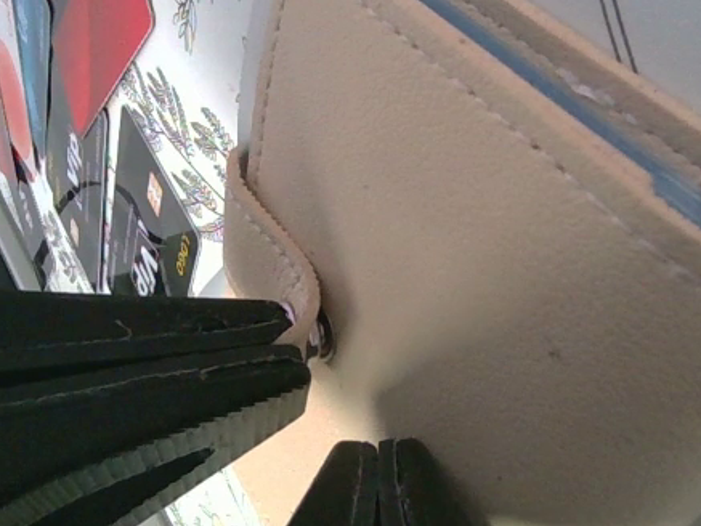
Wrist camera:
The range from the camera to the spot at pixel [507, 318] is 2.7in.
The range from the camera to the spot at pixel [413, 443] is 3.5in.
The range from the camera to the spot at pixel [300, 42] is 3.3in.
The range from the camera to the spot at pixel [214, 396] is 3.2in.
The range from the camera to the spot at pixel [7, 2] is 10.7in.
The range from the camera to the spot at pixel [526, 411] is 2.8in.
